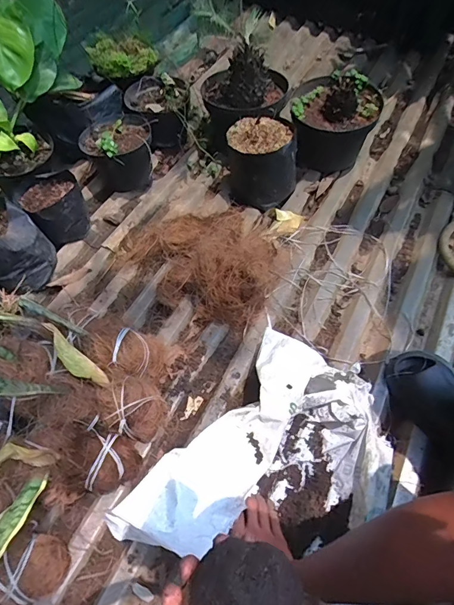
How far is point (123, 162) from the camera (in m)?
0.929
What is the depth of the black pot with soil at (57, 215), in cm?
91.6
